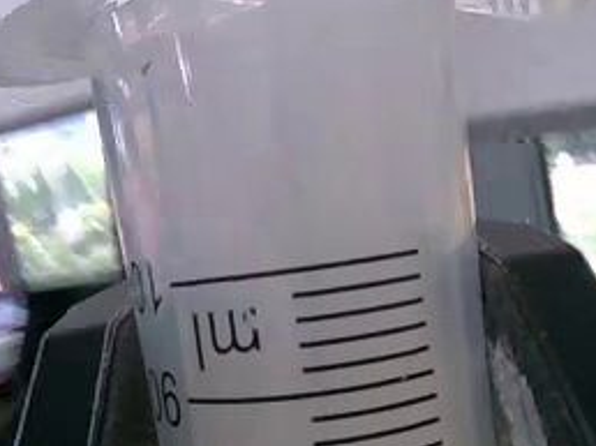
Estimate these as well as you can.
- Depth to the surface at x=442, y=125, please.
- Looks like 8.4 cm.
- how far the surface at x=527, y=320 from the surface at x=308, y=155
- It's about 2.3 cm.
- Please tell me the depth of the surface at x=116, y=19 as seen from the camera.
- The camera is 8.2 cm from the surface at x=116, y=19.
